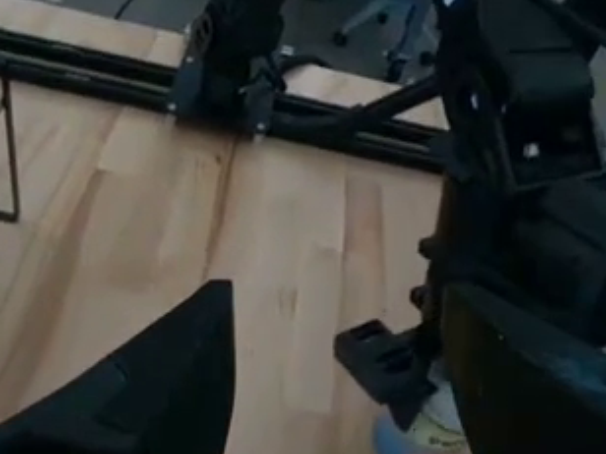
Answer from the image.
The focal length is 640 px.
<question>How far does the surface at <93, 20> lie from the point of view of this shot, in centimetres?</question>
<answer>87.6 cm.</answer>
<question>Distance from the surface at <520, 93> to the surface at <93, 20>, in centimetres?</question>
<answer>71.3 cm.</answer>
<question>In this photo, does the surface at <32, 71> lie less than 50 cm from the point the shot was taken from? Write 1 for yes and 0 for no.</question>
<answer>0</answer>
